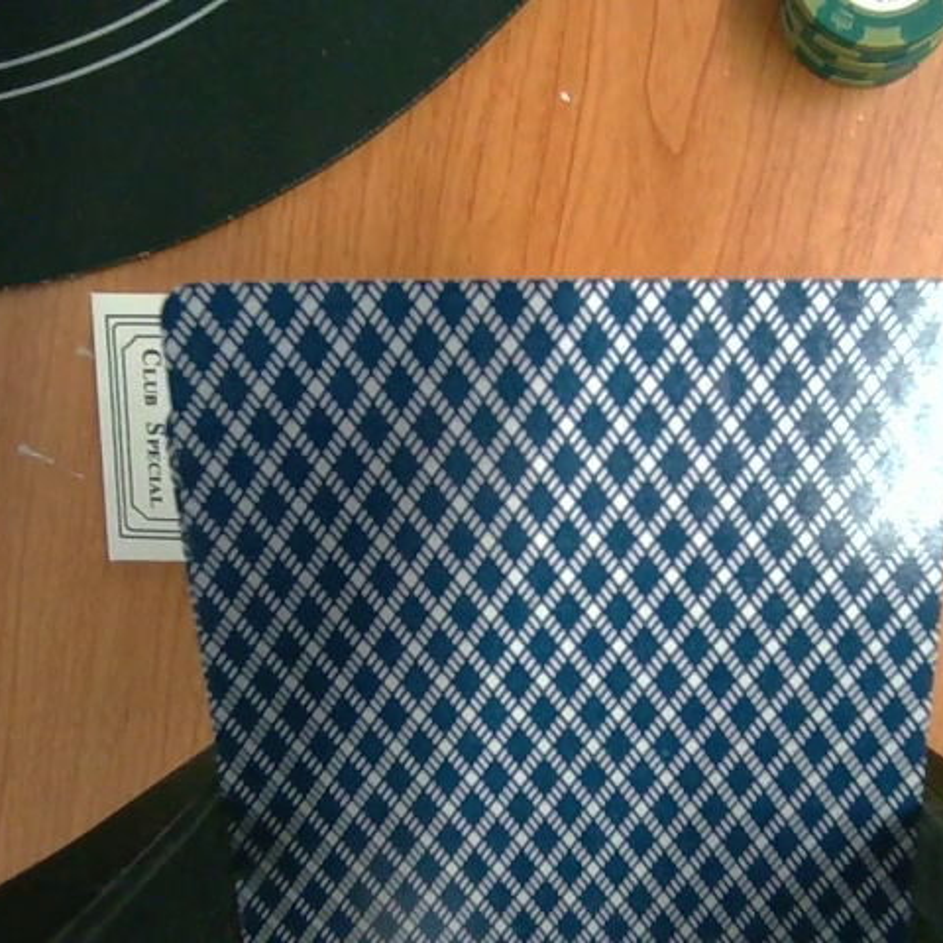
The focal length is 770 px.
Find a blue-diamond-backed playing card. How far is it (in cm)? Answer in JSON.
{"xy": [566, 564], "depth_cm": 6.4}
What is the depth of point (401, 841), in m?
0.070
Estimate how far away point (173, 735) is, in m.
0.215
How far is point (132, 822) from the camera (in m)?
0.063
